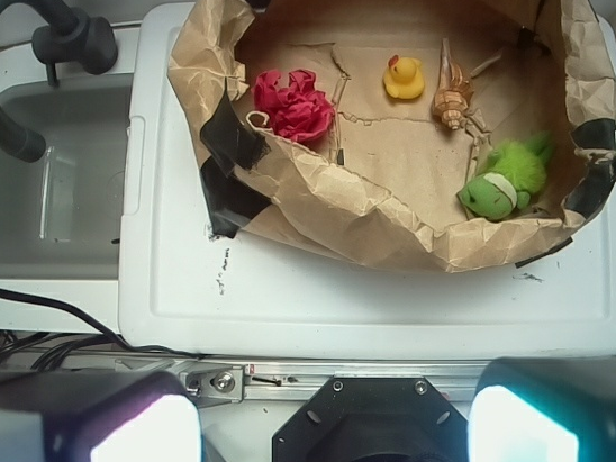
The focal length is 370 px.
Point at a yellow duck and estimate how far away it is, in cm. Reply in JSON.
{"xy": [404, 82], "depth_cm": 28.8}
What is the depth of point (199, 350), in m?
0.29
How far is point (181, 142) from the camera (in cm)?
30.6
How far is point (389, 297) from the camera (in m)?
0.29
